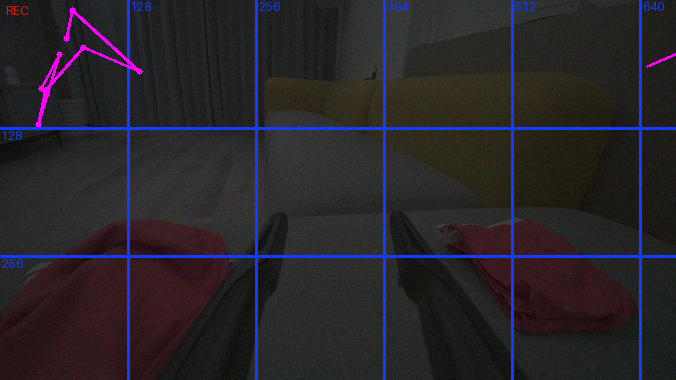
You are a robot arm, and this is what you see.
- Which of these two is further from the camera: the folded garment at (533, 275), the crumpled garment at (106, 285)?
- The more distant is the folded garment.
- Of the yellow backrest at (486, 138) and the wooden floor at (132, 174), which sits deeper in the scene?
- The wooden floor is the more distant one.
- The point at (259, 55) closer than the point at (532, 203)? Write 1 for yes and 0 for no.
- 0
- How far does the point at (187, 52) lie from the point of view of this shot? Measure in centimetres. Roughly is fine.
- 298 cm from the camera.
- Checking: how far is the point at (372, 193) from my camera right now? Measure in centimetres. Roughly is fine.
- Approximately 65 cm.
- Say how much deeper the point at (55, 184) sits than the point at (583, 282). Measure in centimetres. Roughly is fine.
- Around 111 cm, I think.
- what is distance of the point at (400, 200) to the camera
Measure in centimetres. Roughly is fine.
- The point at (400, 200) sits about 65 cm away.
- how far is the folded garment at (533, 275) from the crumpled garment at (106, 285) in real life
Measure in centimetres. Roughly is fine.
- Straight line: 37 cm.
